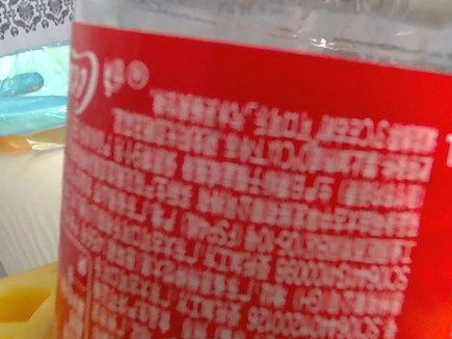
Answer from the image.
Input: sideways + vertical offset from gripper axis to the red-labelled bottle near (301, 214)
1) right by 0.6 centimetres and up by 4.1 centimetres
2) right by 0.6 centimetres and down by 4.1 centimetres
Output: 1) right by 0.6 centimetres and up by 4.1 centimetres
